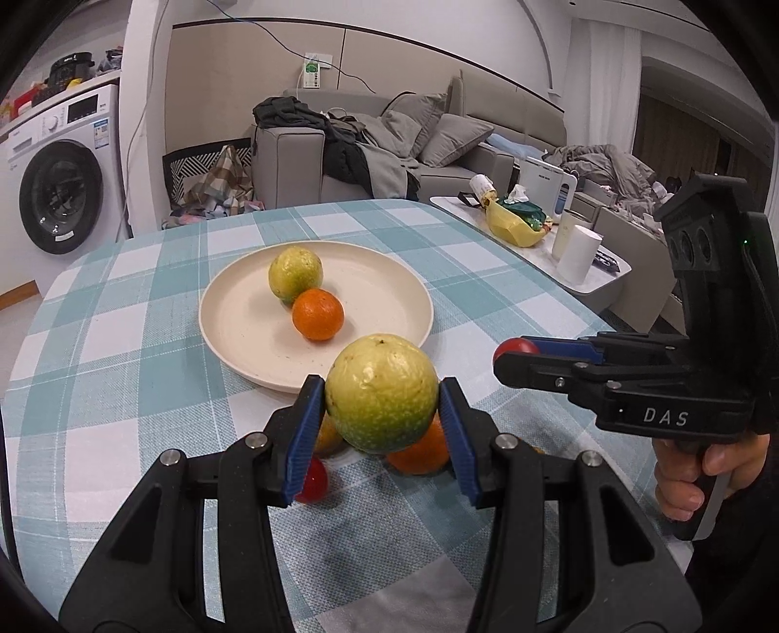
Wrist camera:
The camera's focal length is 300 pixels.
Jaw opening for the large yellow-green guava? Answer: Around 0.044 m
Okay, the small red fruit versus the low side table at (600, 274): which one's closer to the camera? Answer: The small red fruit
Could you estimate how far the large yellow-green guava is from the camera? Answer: Around 0.100 m
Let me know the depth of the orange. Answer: Around 0.216 m
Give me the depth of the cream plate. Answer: Around 0.303 m
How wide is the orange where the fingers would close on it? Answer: Around 0.040 m
